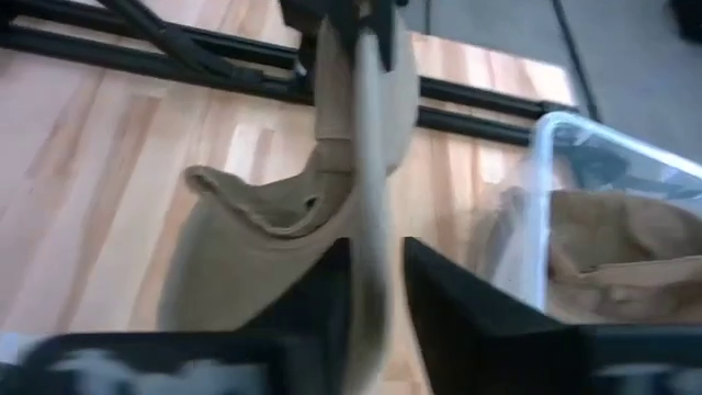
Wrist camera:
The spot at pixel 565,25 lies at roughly 237.6 centimetres from the camera.
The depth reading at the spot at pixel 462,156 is 46.5 centimetres.
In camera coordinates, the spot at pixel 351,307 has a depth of 9.4 centimetres.
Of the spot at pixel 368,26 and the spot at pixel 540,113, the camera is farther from the spot at pixel 540,113.
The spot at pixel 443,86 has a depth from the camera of 49.3 centimetres.
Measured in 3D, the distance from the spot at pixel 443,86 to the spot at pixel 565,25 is 251.1 centimetres.
